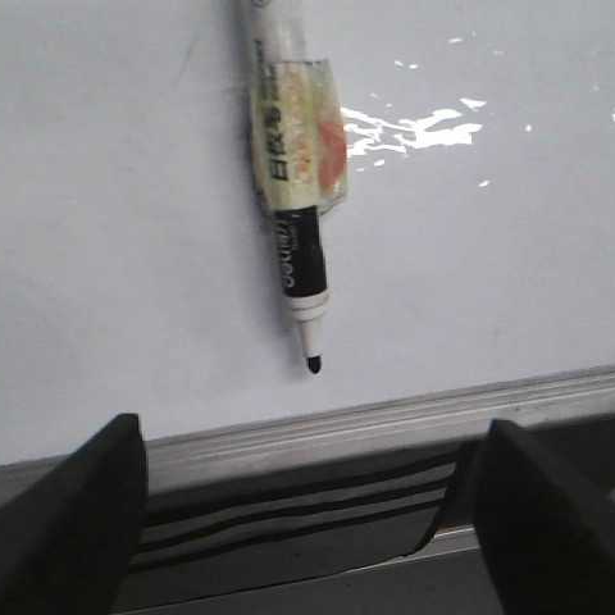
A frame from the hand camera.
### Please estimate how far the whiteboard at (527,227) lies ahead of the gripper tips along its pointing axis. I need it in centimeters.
I'd say 11.8 cm.

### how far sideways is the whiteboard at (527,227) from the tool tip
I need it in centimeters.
Roughly 7.8 cm right for the whiteboard at (527,227).

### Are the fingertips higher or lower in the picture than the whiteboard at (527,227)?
In the picture, the fingertips appear lower than the whiteboard at (527,227).

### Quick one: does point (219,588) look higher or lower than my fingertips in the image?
Point (219,588) is lower in the image.

